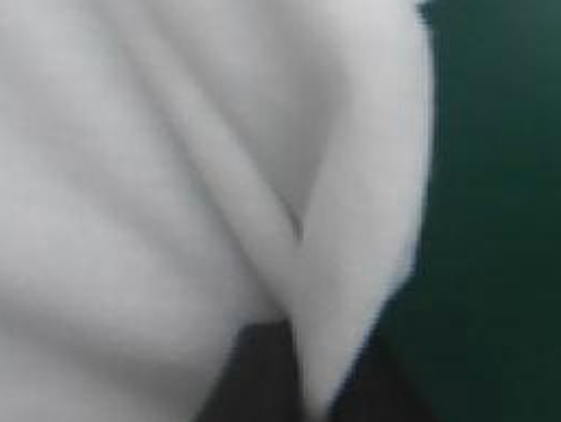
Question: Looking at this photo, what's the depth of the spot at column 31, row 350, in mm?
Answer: Approximately 128 mm

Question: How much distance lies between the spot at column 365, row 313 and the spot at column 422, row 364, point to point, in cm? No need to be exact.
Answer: Approximately 2 cm

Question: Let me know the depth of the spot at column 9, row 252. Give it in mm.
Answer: Approximately 120 mm

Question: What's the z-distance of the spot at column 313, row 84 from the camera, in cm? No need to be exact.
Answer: Approximately 11 cm

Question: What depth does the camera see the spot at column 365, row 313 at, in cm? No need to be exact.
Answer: Approximately 11 cm

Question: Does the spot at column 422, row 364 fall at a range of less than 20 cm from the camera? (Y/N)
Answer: Y

